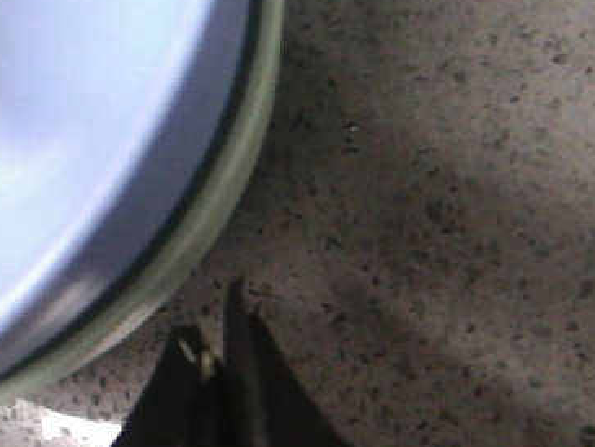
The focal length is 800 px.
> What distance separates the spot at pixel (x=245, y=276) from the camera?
0.155 m
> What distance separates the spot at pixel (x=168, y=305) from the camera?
0.156 m
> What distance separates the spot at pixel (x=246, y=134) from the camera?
0.134 m
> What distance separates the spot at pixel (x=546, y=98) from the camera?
0.153 m
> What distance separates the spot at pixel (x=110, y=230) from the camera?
0.094 m
